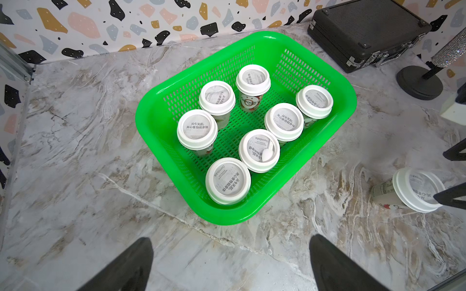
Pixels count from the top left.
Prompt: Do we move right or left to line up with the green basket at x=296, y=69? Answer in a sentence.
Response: Relative to the end effector, the green basket at x=296, y=69 falls on the right.

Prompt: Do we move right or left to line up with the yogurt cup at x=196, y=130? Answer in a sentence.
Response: Relative to the end effector, the yogurt cup at x=196, y=130 falls on the left.

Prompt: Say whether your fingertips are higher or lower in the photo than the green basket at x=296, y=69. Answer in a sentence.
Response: In the photo, the fingertips appear lower than the green basket at x=296, y=69.

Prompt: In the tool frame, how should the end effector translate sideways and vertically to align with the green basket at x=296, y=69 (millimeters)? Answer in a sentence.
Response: To center the green basket at x=296, y=69 on the tool axis, the gripper moves 157 millimeters to the right and 76 millimeters up.

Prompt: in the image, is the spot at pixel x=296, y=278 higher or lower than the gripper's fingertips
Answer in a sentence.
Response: In the image, the spot at pixel x=296, y=278 appears lower than the gripper's fingertips.

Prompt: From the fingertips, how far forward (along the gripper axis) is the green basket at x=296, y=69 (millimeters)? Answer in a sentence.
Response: In the pointing direction, the distance still to close between the jaws and the green basket at x=296, y=69 is 362 millimeters.

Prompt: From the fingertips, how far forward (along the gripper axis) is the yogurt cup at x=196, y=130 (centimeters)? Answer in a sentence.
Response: Along the tool axis, the yogurt cup at x=196, y=130 sits beyond the tool tip by 21.1 centimeters.

